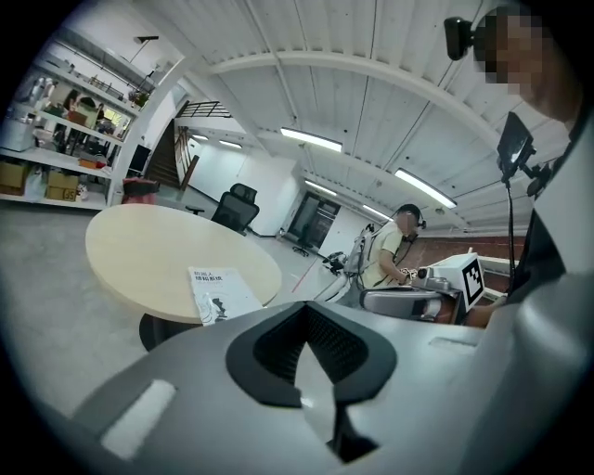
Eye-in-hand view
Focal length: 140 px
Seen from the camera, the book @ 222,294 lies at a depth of 37.8 centimetres.
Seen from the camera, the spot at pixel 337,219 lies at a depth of 484.0 centimetres.
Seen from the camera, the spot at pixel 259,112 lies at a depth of 247.5 centimetres.
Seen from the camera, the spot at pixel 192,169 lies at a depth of 373.3 centimetres.
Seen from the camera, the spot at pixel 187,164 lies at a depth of 388.3 centimetres.
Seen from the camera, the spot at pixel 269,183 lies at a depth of 437.9 centimetres.
